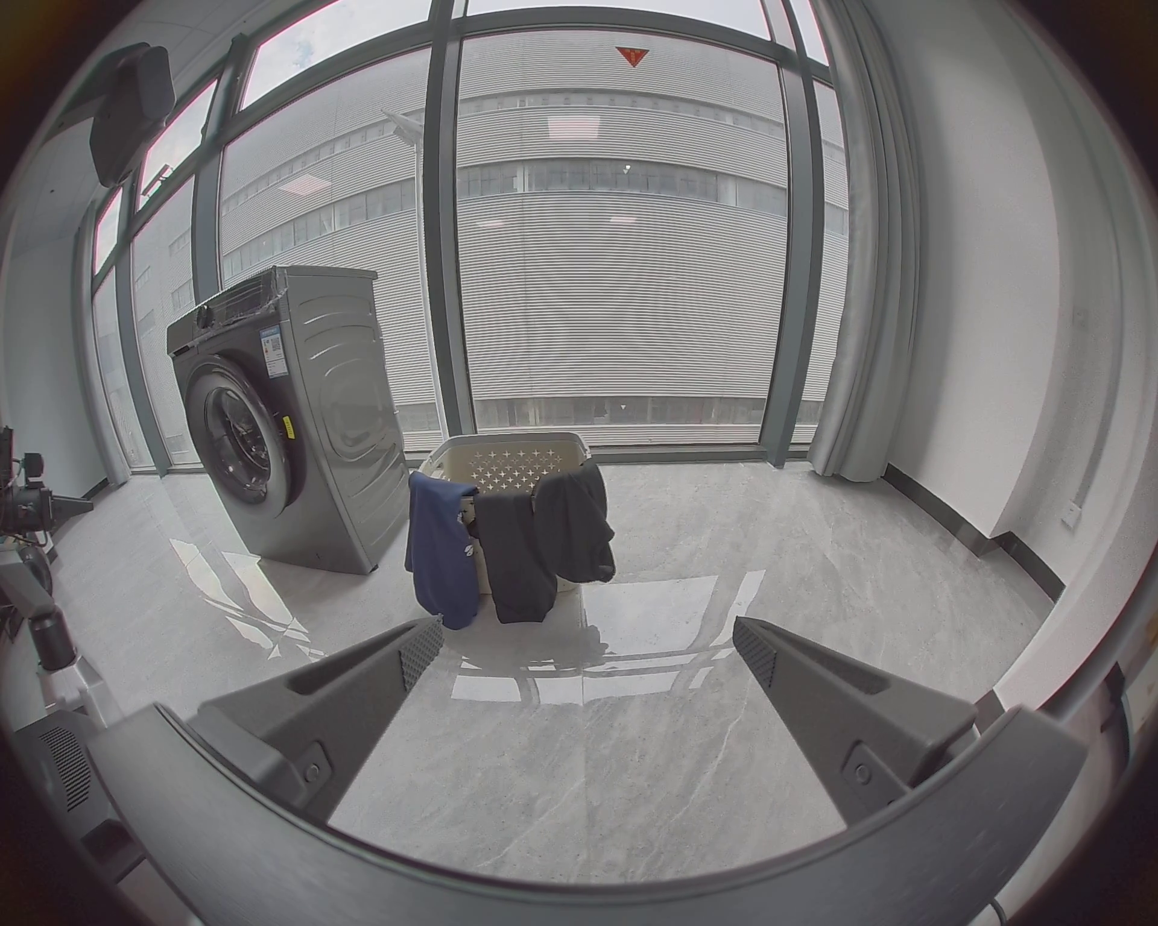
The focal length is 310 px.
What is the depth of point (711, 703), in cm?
49.6
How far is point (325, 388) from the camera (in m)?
0.62
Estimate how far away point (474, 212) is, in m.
1.00
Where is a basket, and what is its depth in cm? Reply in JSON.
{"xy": [488, 461], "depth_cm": 84.5}
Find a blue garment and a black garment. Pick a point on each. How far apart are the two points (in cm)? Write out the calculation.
Blue garment: pixel (440, 560), depth ~ 60.4 cm
Black garment: pixel (573, 529), depth ~ 59.8 cm
Difference in the image plane ~ 28.7 cm
Depth difference = 60.4 - 59.8 = 0.6 cm
Straight-line distance = sqrt(difference in the image plane**2 + depth difference**2) = sqrt(28.7**2 + 0.6**2) = 28.7 cm
